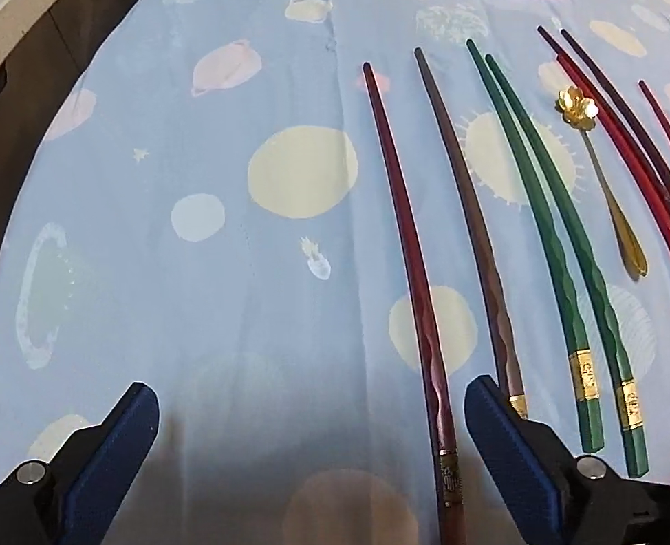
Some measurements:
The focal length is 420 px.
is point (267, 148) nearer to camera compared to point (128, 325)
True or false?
false
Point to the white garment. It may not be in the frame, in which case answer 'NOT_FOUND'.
NOT_FOUND
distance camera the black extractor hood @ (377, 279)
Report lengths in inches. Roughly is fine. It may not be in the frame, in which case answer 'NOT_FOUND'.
NOT_FOUND
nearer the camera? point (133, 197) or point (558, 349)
point (558, 349)
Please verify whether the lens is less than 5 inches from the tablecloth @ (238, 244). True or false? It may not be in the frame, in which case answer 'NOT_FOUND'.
false
